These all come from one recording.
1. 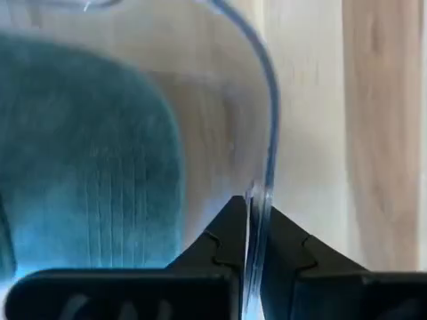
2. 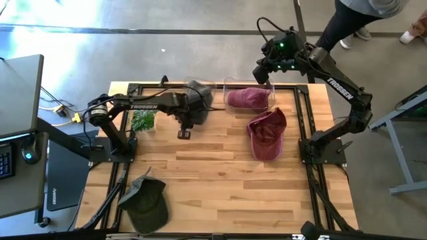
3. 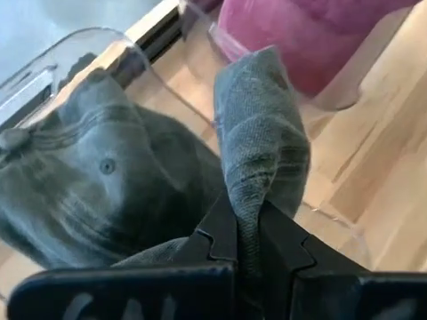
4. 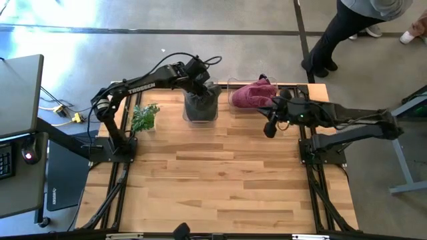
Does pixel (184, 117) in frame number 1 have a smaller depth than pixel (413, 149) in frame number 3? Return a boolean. true
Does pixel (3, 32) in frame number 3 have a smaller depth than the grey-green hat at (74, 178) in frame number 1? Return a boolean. false
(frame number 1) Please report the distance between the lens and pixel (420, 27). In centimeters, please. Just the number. 16.0
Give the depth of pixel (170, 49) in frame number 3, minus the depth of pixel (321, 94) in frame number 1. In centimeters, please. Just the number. 14.0
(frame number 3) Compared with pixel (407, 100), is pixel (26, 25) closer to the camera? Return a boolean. false
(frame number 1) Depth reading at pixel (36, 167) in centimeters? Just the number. 18.4
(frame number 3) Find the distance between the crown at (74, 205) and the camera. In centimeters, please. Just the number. 16.2
